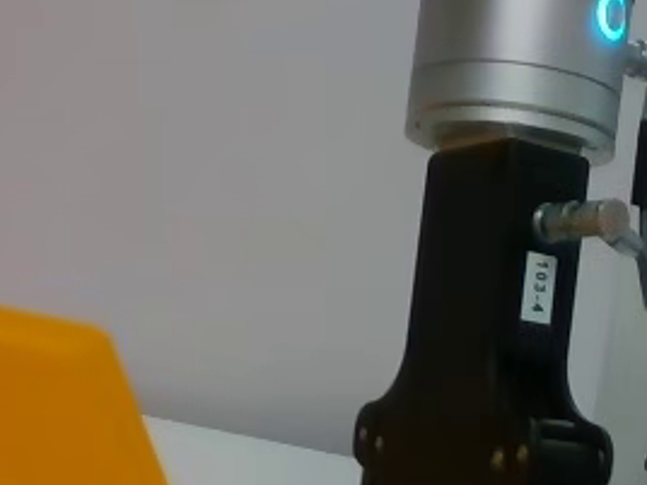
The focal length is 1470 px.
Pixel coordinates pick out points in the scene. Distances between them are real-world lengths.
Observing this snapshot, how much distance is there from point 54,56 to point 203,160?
10.2cm

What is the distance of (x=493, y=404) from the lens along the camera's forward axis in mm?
381

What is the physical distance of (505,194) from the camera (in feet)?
1.27

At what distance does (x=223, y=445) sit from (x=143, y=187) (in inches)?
6.49

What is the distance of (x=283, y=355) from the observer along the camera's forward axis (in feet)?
2.81

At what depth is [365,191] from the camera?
832 mm

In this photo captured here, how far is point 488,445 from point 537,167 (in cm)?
7.5

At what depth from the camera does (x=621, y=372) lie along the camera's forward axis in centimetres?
259.3

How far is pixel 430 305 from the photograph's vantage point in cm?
39.9

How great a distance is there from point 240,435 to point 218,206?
13.4cm

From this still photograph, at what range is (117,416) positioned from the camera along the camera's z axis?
47.1 cm

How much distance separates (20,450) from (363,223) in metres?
0.39

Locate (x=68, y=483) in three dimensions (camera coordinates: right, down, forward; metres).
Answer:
(-0.081, 0.077, 0.473)

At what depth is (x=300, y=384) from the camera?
854mm

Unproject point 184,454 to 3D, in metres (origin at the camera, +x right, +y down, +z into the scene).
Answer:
(-0.072, 0.110, 0.766)

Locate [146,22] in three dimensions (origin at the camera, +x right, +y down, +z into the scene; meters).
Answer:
(-0.097, -0.121, 0.852)

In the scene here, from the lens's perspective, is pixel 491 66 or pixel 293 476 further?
pixel 293 476

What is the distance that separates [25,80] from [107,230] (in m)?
0.10

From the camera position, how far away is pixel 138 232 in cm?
86.8
